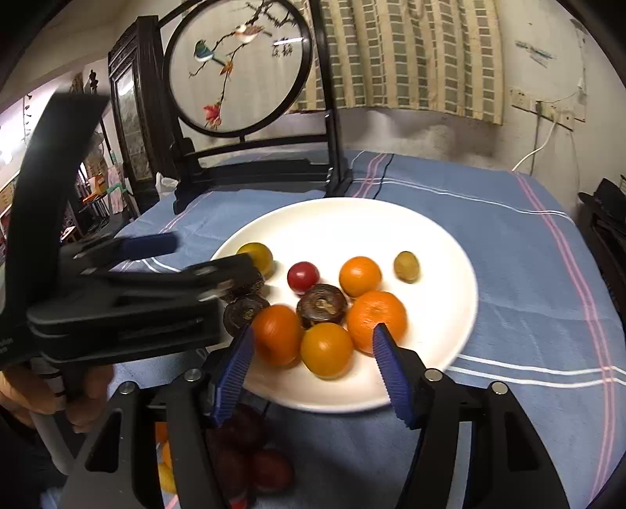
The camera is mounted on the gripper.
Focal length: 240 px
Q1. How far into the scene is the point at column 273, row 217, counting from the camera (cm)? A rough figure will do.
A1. 29

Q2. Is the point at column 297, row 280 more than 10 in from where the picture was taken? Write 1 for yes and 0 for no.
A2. 0

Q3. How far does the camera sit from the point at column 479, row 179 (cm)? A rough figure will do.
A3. 39

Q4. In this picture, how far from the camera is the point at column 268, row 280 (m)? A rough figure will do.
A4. 0.25

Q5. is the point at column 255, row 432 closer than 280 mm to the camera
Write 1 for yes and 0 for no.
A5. 1

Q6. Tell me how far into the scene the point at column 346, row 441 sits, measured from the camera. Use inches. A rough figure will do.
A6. 5

